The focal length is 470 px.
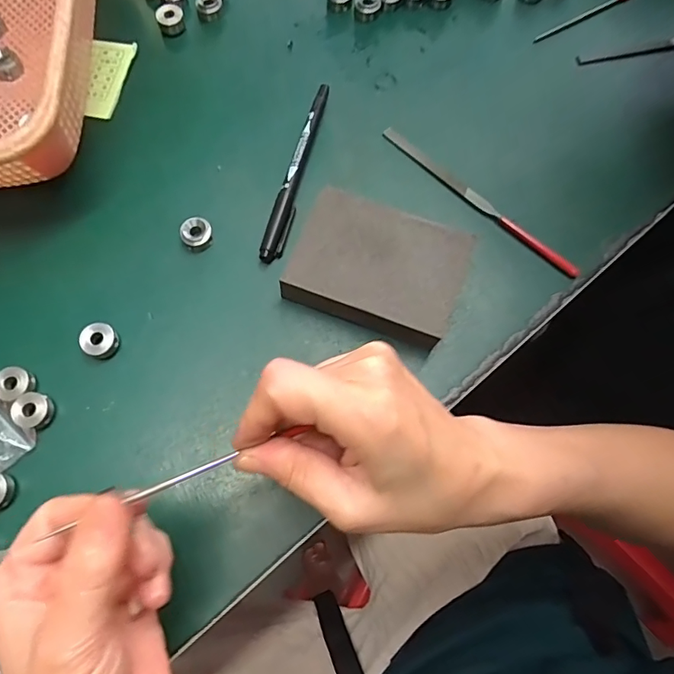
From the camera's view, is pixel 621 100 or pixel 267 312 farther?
pixel 621 100

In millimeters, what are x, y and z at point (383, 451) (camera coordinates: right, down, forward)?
(16, 40, 164)

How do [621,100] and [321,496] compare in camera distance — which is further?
[621,100]

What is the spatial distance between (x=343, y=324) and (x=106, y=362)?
5.66 inches

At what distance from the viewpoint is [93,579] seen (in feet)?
0.489

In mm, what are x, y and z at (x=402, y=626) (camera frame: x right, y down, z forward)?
(56, 251, 409)

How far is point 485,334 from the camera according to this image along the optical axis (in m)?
0.290

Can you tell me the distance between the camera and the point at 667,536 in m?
0.254

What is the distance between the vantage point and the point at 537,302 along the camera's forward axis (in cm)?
29.8

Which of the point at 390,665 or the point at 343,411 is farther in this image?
the point at 390,665

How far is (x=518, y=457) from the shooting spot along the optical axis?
0.693 ft

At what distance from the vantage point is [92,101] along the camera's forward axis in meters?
0.328

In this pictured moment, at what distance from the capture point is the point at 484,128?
13.12 inches

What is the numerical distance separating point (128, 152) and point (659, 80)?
358mm

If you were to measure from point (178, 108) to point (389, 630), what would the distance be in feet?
1.502

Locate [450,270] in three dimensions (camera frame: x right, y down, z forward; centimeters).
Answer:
(6.4, -3.8, 27.4)

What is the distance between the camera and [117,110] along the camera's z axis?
327 mm

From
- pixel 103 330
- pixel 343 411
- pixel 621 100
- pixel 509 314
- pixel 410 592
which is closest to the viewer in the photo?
pixel 343 411

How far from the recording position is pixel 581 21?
360mm

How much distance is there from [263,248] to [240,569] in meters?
0.184

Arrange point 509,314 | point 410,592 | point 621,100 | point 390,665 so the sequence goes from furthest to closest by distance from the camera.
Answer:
point 410,592 > point 390,665 > point 621,100 > point 509,314

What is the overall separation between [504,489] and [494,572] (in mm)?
255

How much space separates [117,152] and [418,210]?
0.209 m
